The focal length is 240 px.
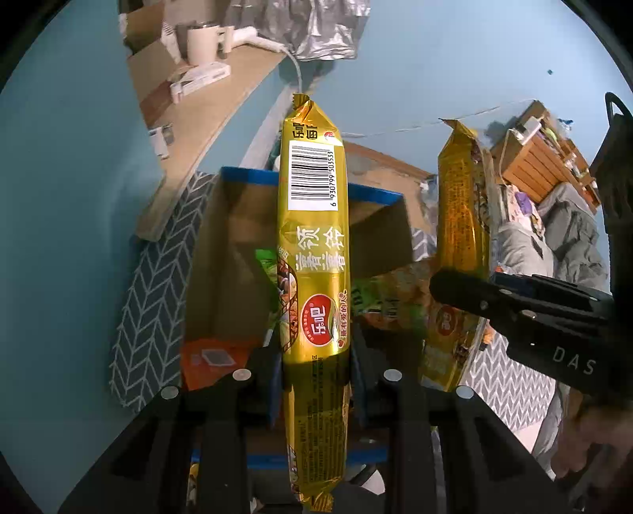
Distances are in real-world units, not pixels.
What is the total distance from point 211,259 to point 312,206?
194mm

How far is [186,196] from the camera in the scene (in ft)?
1.083

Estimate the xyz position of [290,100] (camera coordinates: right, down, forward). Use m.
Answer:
(-0.124, -0.891, 1.083)

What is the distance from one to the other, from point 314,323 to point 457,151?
13.5 cm

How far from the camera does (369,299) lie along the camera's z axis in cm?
22.5

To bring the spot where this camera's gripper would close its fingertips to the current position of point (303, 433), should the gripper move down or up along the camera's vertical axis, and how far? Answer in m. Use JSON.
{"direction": "down", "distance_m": 0.040}

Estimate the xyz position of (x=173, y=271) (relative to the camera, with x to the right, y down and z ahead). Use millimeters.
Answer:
(-191, 7, 291)

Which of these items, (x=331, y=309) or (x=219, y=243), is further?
(x=219, y=243)

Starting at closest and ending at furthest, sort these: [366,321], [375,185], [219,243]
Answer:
[366,321] < [219,243] < [375,185]

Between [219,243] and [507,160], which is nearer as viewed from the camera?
[219,243]

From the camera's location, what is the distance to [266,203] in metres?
0.295

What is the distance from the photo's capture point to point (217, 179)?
0.231 metres

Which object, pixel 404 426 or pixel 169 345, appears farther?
pixel 169 345

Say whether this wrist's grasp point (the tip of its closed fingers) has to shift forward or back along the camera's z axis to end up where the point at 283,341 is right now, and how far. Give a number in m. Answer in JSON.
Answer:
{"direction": "back", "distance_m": 0.038}

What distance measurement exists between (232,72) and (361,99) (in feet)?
2.677

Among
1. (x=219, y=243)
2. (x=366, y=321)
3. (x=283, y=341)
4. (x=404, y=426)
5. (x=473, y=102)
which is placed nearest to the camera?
(x=404, y=426)

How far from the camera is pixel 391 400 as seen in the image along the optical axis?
0.068m

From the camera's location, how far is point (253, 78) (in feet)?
1.400

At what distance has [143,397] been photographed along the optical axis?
22.2 cm

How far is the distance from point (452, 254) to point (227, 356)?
20.0cm

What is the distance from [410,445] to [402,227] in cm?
24.9

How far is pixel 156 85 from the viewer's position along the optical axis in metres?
0.251

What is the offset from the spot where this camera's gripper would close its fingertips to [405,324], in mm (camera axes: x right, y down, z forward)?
(79, 16, 65)

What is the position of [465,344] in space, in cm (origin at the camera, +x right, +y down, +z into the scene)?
(8.7, 4.5, 11.4)

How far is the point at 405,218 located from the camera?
0.260 m

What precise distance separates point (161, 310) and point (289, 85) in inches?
43.94

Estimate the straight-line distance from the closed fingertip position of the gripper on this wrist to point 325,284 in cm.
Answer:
4.4
